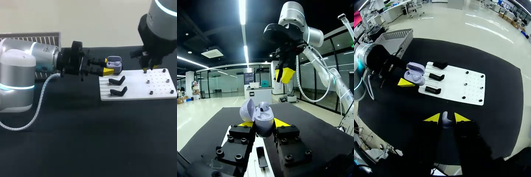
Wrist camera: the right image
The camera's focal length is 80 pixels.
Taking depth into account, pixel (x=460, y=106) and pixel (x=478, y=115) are 9.7 cm apart.
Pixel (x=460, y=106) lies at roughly 31.7 cm from the camera.
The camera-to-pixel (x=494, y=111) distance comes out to 30.5 cm.
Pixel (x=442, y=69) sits 35.3 cm from the camera.
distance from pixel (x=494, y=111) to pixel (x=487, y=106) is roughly 5.2 cm
